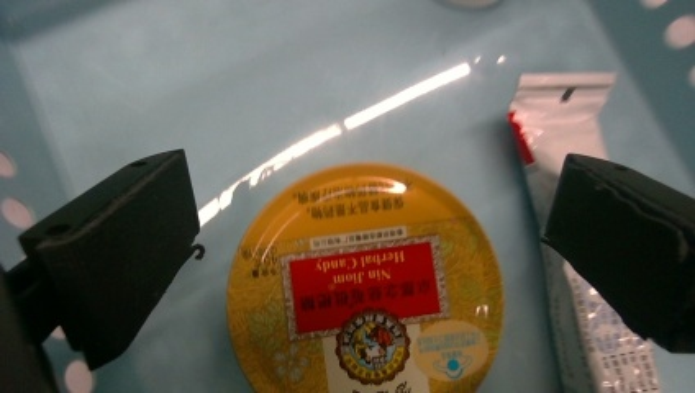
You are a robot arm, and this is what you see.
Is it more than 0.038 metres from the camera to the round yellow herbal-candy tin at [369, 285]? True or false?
True

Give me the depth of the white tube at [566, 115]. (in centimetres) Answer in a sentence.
The camera is separated from the white tube at [566, 115] by 10.9 centimetres.

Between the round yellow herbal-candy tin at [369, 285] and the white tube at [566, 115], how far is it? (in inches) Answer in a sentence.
The real-world distance between the white tube at [566, 115] and the round yellow herbal-candy tin at [369, 285] is approximately 3.2 inches.

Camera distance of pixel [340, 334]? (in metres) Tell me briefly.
From the lens, pixel [340, 334] is about 0.088 metres away.

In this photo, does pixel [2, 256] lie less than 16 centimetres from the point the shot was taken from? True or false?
True

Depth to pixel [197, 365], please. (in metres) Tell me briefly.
From the lens, pixel [197, 365] is about 0.108 metres away.

